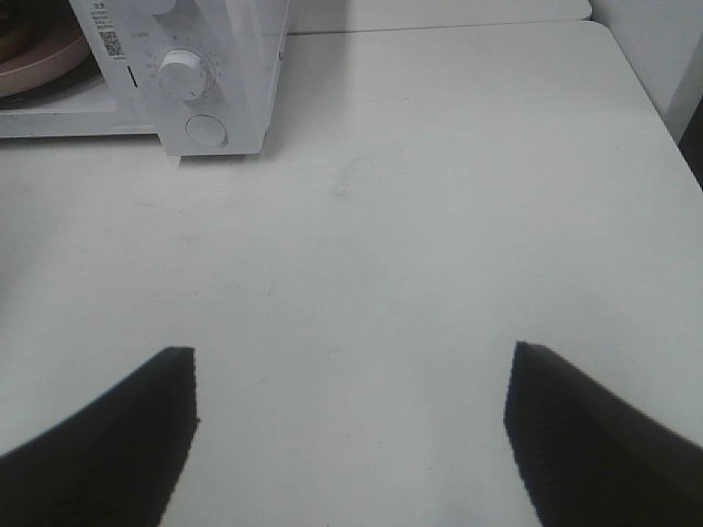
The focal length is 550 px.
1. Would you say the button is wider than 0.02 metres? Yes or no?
yes
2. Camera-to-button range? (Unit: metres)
0.502 metres
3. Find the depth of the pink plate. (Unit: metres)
0.568 metres
